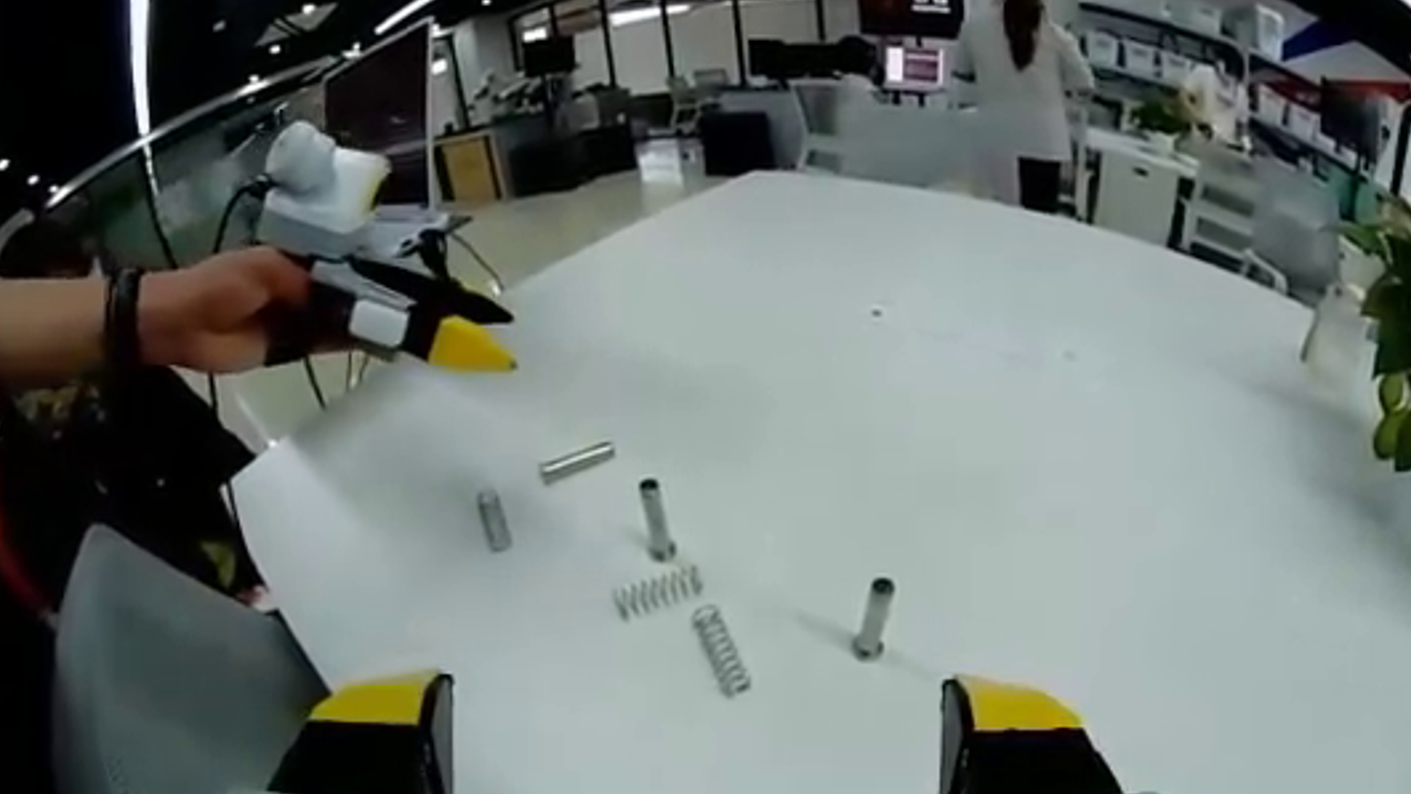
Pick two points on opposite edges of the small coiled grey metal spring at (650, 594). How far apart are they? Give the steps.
True span: about 5.4 cm
Edges: (616, 607), (701, 576)
Span in the image = sqrt((701 - 616)^2 + (607 - 576)^2) = 90 px
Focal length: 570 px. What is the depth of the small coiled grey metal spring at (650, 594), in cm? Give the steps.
Distance = focal length * true span / span in the image = 570 * 5.4 / 90 = 34.2 cm
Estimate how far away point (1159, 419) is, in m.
0.38
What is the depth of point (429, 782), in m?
0.06
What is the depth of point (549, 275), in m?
0.78
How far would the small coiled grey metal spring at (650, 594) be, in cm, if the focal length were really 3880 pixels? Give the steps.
Distance = focal length * true span / span in the image = 3880 * 5.4 / 90 = 232.8 cm
